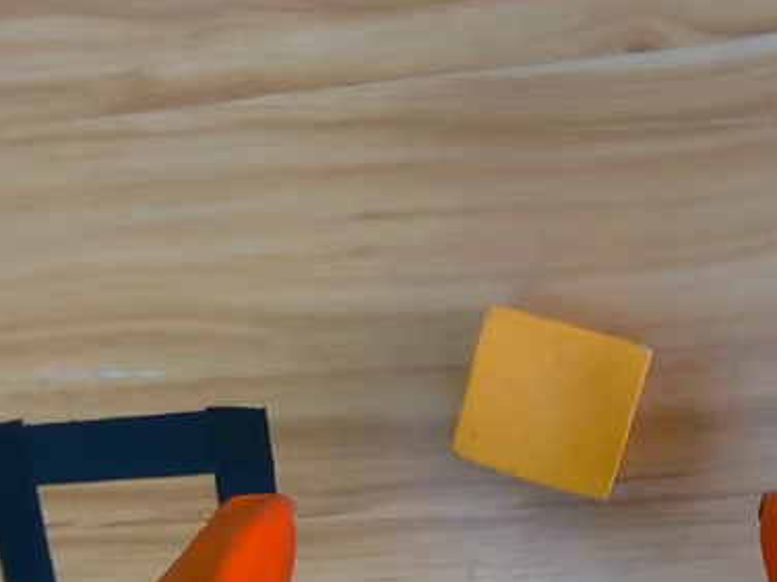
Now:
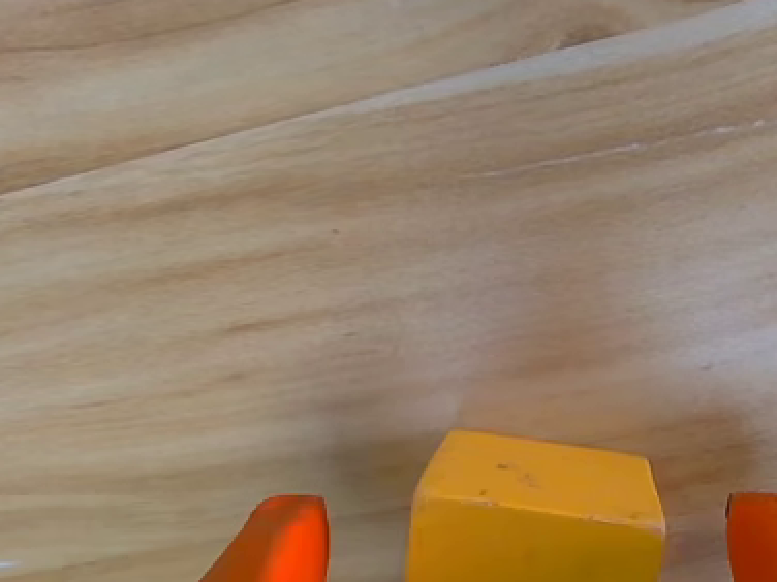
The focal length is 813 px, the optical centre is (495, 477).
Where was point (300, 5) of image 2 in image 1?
[457, 3]
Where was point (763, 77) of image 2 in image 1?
[754, 89]
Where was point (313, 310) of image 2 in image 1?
[426, 209]
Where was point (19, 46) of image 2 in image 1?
[264, 5]
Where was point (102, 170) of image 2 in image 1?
[300, 93]
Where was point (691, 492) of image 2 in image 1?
[674, 377]
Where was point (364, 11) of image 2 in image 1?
[498, 13]
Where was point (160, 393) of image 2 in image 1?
[305, 255]
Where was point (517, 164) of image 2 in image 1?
[584, 126]
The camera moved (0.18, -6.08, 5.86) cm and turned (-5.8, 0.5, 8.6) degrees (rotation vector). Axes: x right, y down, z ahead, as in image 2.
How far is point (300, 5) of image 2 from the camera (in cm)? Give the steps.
Match in image 1: (457, 3)
Lens distortion: small
Corrected for the turn = (457, 3) rotated by (5.8, -0.5, -8.6) degrees = (365, -102)
Parallax in y = -102 - 5 = -107 px
Pixels from centre = -102 - 477 = -579 px
Depth = (focal length * move down - pixels from centre * move ahead) / parallax = (813 * (-6.08) - (-579) * 5.86) / (-107) = (-4943.04 - (-3392.94)) / (-107) = -1550.1 / (-107) = 14.5 cm
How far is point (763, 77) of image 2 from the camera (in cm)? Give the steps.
Match in image 1: (754, 89)
Lens distortion: small
Corrected for the turn = (754, 89) rotated by (5.8, -0.5, -8.6) degrees = (691, -53)
Parallax in y = -53 - 77 = -130 px
Pixels from centre = -53 - 477 = -530 px
Depth = (focal length * move down - pixels from centre * move ahead) / parallax = (813 * (-6.08) - (-530) * 5.86) / (-130) = (-4943.04 - (-3105.8)) / (-130) = -1837.24 / (-130) = 14.1 cm
